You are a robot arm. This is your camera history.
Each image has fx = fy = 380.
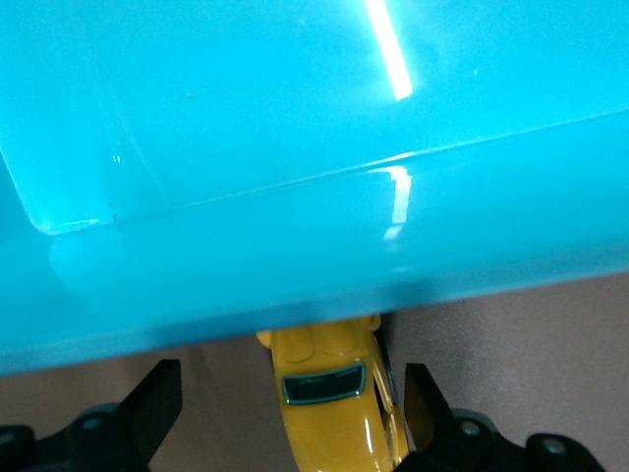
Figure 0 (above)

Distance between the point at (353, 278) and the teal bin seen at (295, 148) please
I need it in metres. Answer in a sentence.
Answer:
They're about 0.055 m apart.
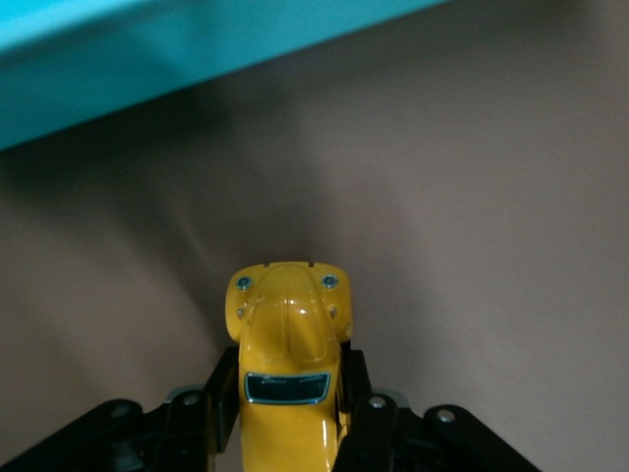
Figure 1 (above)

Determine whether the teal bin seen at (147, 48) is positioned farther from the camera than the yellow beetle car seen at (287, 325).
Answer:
No
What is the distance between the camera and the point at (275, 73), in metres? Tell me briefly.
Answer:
0.158 m, roughly.
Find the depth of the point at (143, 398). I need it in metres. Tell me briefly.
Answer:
Around 0.197 m.
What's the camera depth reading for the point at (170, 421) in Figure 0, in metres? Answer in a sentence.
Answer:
It's 0.142 m away.
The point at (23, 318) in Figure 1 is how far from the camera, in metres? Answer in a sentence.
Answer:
It's about 0.185 m away.
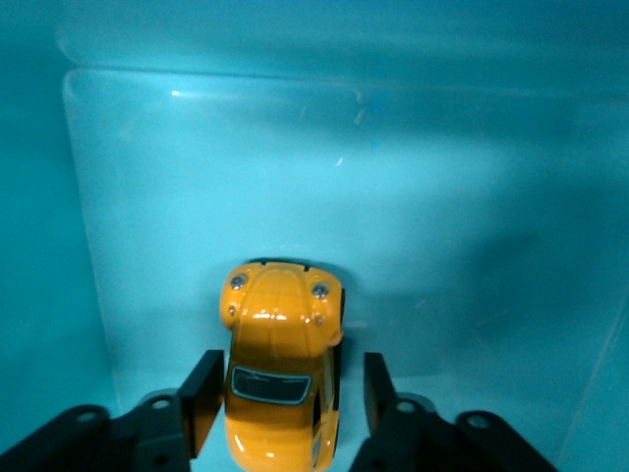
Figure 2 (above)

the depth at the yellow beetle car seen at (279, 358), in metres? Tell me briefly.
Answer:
0.148 m from the camera.
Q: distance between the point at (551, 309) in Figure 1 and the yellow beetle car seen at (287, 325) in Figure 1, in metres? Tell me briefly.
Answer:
Around 0.137 m, point to point.
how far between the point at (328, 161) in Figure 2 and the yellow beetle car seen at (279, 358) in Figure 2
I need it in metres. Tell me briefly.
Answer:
Close to 0.078 m.
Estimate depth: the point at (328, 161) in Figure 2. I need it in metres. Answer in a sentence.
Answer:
Its depth is about 0.142 m.
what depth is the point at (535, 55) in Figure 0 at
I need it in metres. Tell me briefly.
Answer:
0.132 m.
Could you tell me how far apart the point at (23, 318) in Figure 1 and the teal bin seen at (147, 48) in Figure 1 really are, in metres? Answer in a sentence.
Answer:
I'd say 0.154 m.
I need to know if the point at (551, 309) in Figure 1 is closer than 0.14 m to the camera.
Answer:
No
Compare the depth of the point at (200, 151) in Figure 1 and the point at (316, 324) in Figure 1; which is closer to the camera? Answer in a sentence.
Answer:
The point at (316, 324) in Figure 1 is nearer the lens.
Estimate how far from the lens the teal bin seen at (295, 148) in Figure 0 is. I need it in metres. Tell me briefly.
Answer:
Roughly 0.147 m from the viewpoint.
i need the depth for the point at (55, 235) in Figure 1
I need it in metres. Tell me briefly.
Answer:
Somewhere near 0.175 m.
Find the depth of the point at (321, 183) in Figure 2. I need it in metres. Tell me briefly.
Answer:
Close to 0.146 m.
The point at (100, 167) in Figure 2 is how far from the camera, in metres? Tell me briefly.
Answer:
Approximately 0.158 m.
